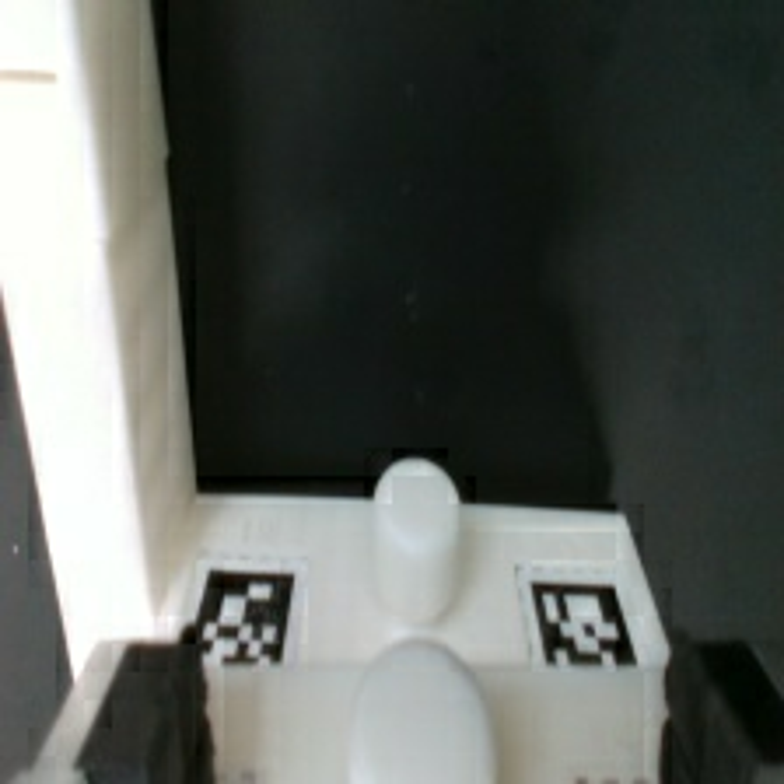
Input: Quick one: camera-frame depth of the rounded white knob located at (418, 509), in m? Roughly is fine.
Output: 0.12
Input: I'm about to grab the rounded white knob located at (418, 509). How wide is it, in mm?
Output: 17
